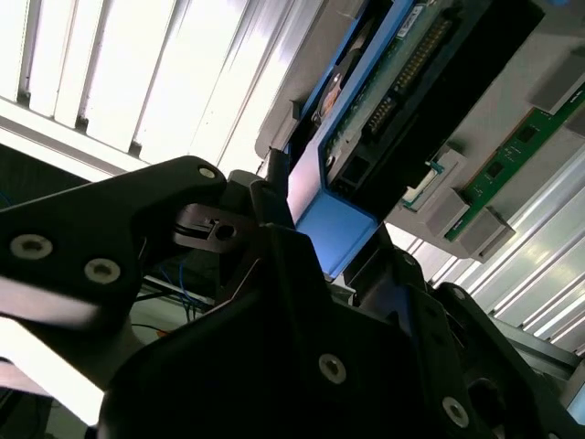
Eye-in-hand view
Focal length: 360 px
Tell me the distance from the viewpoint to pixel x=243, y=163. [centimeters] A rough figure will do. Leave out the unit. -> 27
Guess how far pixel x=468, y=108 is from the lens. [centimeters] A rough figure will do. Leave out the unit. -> 10
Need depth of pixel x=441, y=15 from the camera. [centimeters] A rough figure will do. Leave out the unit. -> 9
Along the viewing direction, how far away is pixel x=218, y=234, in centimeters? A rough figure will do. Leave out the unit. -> 11
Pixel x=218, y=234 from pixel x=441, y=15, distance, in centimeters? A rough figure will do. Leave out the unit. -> 8
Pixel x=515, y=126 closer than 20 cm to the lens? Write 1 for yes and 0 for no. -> 0
